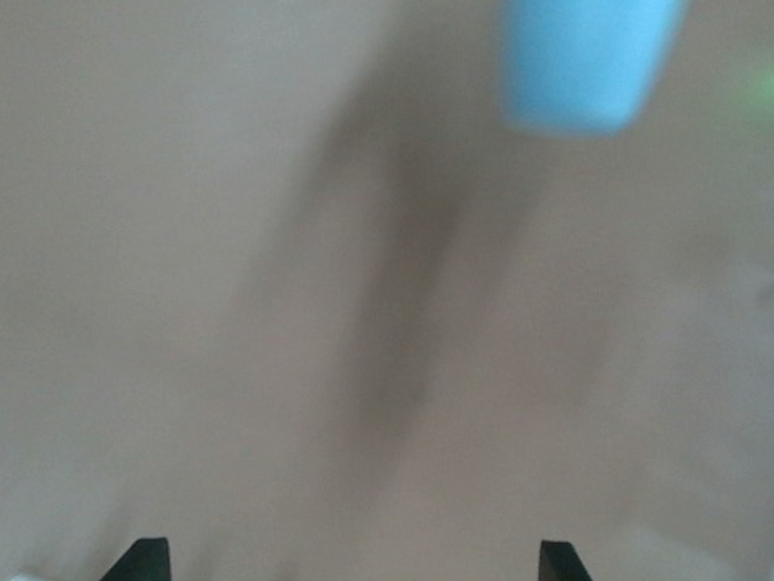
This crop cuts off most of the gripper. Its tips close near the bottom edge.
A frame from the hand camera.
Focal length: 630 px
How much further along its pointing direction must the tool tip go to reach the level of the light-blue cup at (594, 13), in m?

0.171m forward.

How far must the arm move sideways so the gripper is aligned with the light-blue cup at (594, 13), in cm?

11.2cm to the right, roughly.

